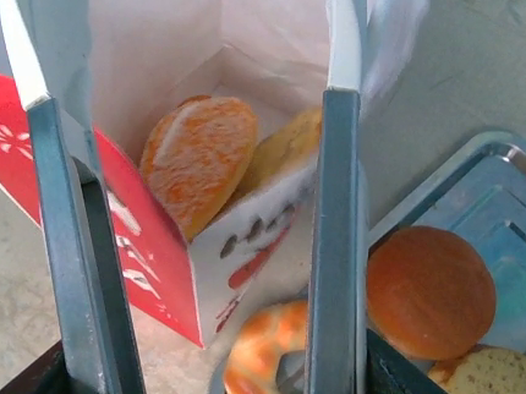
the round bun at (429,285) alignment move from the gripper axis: 14.5 cm right; 13.6 cm down.
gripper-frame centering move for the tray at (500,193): 23.8 cm right; 11.6 cm down.
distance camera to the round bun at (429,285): 32.7 cm.
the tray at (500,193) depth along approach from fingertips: 28.8 cm.
